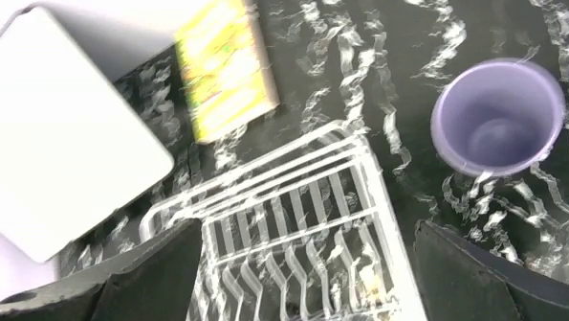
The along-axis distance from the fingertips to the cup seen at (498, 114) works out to 21cm.
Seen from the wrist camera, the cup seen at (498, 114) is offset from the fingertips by 20cm right.
